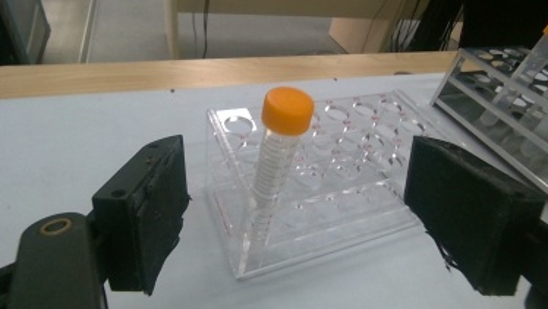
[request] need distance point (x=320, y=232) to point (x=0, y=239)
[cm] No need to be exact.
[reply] 20 cm
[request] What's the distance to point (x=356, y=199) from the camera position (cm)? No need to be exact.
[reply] 19 cm
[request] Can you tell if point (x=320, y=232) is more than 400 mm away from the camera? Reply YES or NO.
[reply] NO
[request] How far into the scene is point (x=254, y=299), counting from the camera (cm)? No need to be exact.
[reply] 19 cm
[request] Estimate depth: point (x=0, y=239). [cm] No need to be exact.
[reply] 19 cm
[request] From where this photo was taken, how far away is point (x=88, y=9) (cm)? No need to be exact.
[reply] 211 cm
